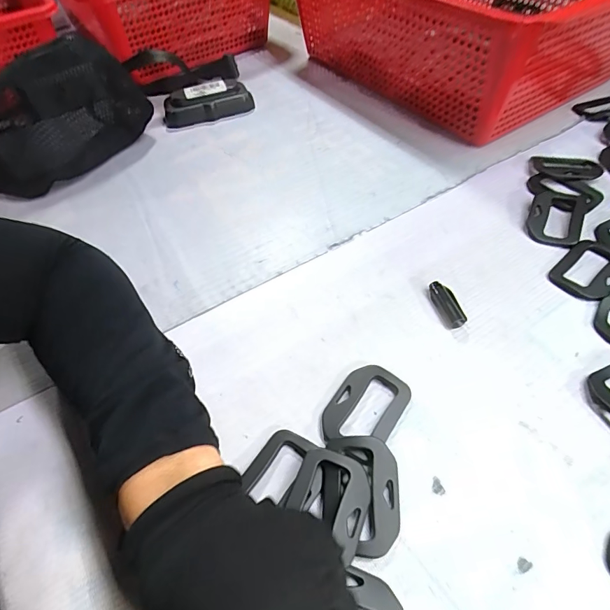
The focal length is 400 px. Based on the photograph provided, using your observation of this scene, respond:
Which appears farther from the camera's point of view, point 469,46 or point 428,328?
point 469,46

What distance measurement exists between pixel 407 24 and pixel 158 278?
0.364 m

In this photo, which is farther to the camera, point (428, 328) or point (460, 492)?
point (428, 328)

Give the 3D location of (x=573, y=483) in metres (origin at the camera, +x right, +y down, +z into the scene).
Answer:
(0.152, 0.101, 0.228)

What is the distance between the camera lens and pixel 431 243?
346 mm

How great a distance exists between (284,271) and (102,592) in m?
0.233

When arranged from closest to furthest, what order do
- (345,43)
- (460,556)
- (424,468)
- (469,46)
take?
(460,556) < (424,468) < (469,46) < (345,43)

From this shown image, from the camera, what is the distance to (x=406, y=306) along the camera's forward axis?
0.312 meters

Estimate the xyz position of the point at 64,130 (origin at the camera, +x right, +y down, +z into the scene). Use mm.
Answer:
(-240, -174, 403)

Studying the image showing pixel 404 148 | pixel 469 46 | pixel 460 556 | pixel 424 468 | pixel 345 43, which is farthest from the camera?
pixel 345 43

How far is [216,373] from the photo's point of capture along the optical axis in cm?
27.8

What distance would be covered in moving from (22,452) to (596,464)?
13.82 inches

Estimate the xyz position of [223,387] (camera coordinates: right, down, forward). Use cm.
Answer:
(-5.5, 5.5, 27.2)

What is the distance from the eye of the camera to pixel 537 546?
0.211 meters

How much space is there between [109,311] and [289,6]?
2.702 ft

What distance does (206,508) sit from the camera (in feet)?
0.573

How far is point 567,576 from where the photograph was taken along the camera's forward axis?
204 mm

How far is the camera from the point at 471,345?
286 millimetres

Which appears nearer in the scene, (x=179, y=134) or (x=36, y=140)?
(x=36, y=140)

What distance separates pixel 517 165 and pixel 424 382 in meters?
0.277

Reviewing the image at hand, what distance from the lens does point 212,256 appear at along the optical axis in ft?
1.139

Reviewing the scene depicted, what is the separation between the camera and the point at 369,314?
308 mm

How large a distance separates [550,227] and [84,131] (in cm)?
45.6
